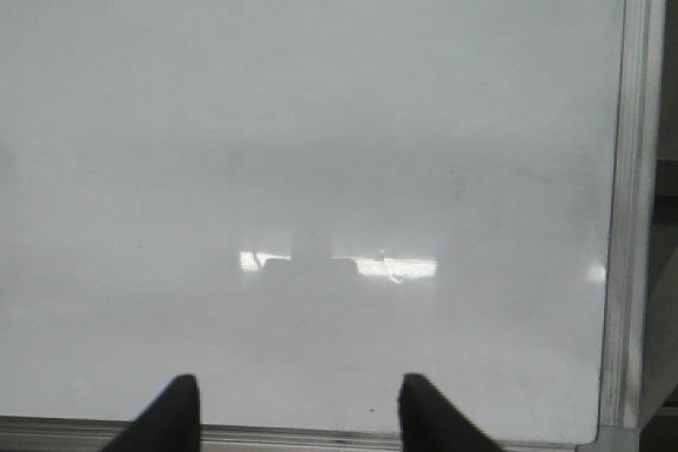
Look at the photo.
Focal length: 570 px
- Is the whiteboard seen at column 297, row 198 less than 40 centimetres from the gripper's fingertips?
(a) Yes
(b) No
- (a) Yes
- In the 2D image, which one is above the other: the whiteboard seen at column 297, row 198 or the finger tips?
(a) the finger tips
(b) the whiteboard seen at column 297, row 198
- (b) the whiteboard seen at column 297, row 198
